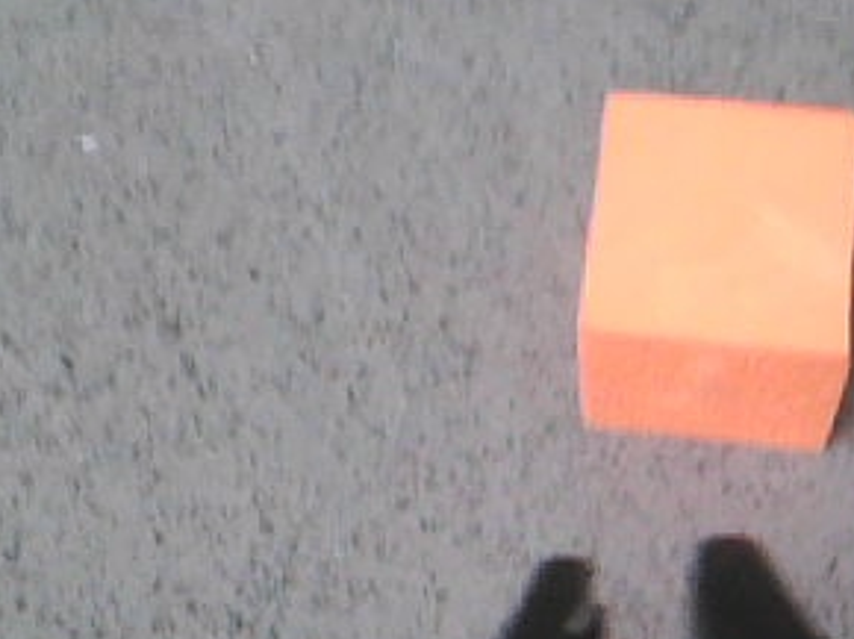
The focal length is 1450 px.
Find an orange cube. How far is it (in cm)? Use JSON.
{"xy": [725, 201], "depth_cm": 32.0}
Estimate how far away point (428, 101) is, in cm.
40.4
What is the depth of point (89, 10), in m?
0.42
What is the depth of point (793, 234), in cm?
31.7
